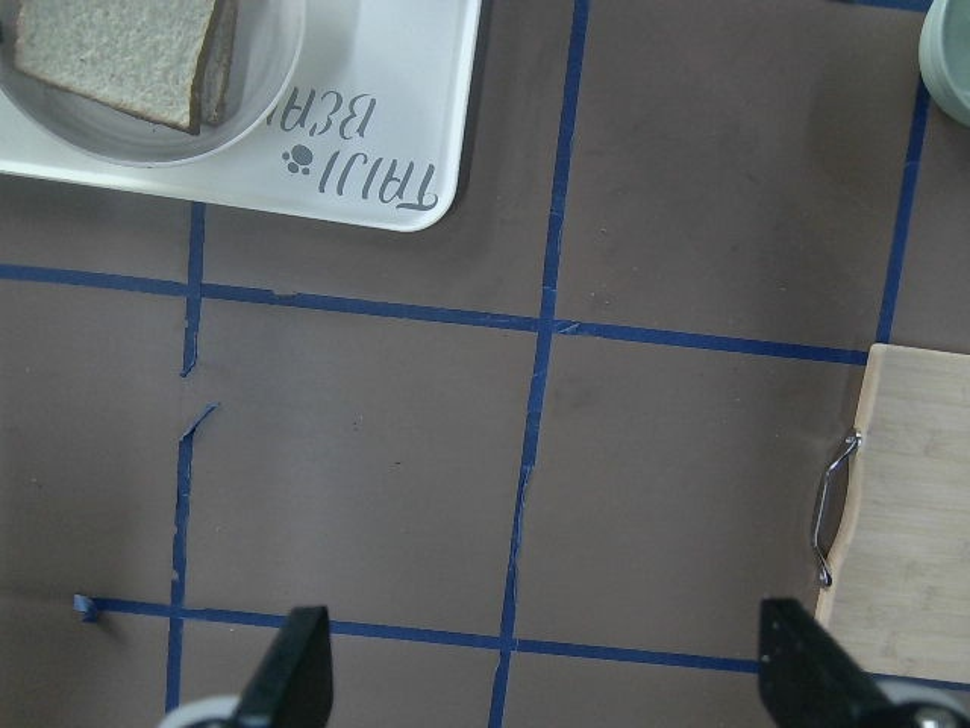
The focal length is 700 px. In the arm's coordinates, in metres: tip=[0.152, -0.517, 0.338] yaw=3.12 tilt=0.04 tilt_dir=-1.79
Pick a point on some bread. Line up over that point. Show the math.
Bread: at (137, 56)
Spot straight below the gripper: (503, 411)
Gap right in the picture ≈ -0.222 m
Gap up in the picture ≈ 0.233 m
Picture right, in the arm's axes = (cos(yaw), sin(yaw)) = (cos(3.12), sin(3.12)) = (-1.000, 0.022)
Picture up, in the arm's axes = (-sin(yaw), cos(yaw)) = (-0.022, -1.000)
Move = gap right * picture right + gap up * picture up = -0.222 * (-1.000, 0.022) + 0.233 * (-0.022, -1.000) = (0.217, -0.238) m
Target = tip + move = (0.152, -0.517) + (0.217, -0.238) = (0.369, -0.755) m
Length of the move = sqrt(0.217^2 + (-0.238)^2) = 0.322 m
Lined up already (within 0.02 m)? 0.322 >= 0.02, so no
